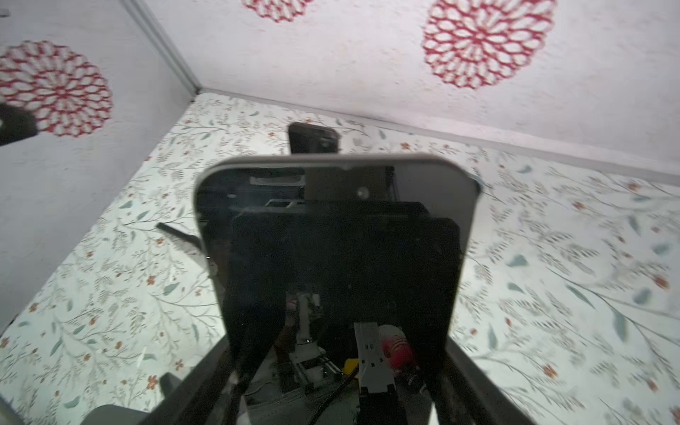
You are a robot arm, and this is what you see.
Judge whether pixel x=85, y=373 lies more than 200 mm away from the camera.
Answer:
yes
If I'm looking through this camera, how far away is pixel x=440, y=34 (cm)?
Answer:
It's about 38.2 cm away.
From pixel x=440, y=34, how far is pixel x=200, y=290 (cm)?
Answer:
My estimate is 58.0 cm.
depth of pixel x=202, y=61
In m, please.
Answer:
Looks like 0.639 m.
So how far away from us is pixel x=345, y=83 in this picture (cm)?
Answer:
I'd estimate 52.6 cm.
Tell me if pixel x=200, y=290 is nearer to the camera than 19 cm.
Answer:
no
